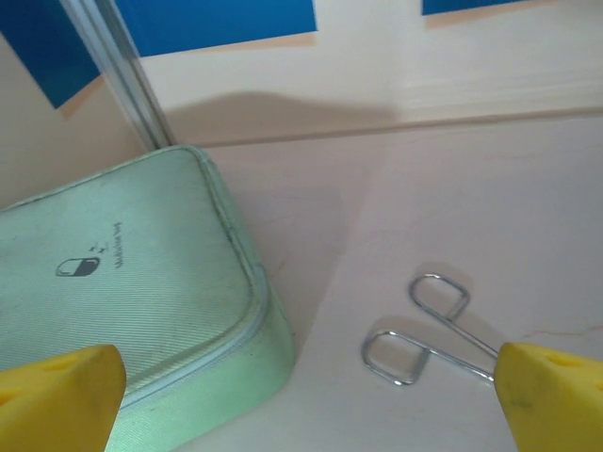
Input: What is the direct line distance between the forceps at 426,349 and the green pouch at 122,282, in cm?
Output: Roughly 22.4 centimetres in a straight line.
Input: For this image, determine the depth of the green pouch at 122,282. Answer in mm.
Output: Somewhere near 255 millimetres.
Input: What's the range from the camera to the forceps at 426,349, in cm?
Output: That's 27.5 centimetres.
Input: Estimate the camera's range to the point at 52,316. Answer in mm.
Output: About 247 millimetres from the camera.
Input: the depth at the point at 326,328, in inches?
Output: I'd say 11.9 inches.
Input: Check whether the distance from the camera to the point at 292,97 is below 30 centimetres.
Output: no
